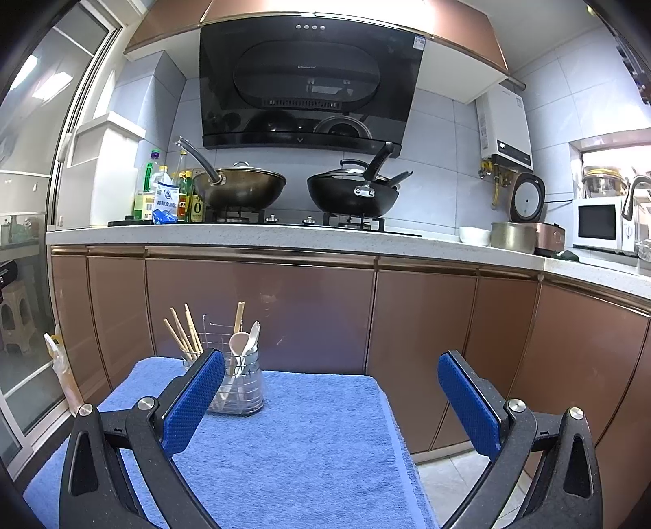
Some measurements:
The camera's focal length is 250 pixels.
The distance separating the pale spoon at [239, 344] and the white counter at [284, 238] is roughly 23 cm.
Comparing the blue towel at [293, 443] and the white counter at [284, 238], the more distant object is the white counter.
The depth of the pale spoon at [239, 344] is 41 cm.
